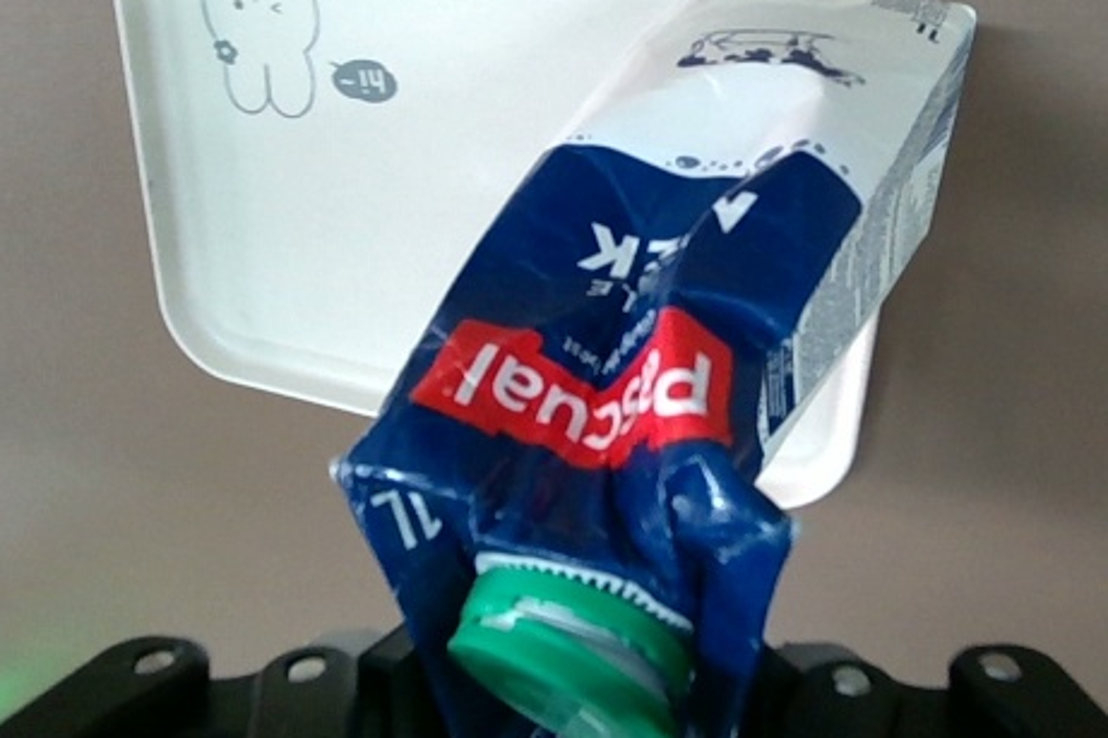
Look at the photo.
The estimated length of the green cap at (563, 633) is 25 mm.
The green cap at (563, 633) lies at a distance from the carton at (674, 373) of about 29 mm.
